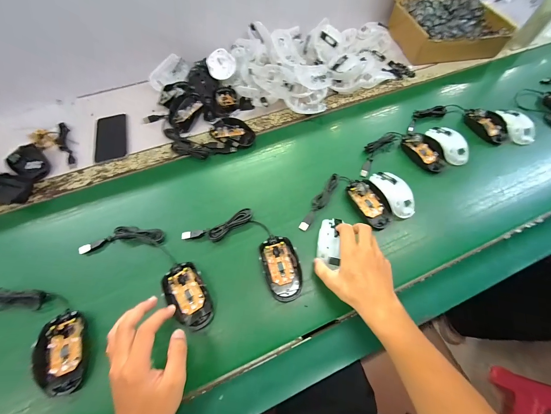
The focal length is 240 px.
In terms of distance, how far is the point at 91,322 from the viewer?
1.185ft

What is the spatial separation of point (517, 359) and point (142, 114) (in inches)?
65.53

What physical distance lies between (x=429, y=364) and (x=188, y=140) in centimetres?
55.1

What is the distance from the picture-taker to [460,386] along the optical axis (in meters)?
0.281

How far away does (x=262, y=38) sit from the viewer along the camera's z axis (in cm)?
61.3

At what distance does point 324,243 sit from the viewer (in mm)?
411

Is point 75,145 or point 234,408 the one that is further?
point 75,145

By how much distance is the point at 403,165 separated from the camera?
1.698ft

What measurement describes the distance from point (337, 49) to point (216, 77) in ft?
1.005

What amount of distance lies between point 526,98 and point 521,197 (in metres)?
0.297

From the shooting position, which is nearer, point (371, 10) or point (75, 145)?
point (75, 145)

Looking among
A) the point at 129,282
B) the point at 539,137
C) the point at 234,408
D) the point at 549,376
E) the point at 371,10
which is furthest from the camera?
the point at 549,376

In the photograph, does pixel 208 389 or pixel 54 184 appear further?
pixel 54 184

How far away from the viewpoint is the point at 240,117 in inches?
22.34

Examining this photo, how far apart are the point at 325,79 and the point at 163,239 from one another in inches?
20.02

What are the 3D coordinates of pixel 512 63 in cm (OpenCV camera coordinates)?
(73.9, -44.8, 75.3)

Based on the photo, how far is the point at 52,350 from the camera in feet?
1.092

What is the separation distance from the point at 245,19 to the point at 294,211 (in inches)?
26.01

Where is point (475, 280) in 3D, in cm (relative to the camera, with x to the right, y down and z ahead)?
(33.7, 12.2, 41.1)

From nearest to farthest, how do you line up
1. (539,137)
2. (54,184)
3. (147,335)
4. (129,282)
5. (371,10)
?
(147,335) < (129,282) < (54,184) < (539,137) < (371,10)

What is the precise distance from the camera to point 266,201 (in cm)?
47.5

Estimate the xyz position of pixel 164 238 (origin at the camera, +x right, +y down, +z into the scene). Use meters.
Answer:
(-0.199, 0.056, 0.429)

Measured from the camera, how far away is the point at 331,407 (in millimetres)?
481
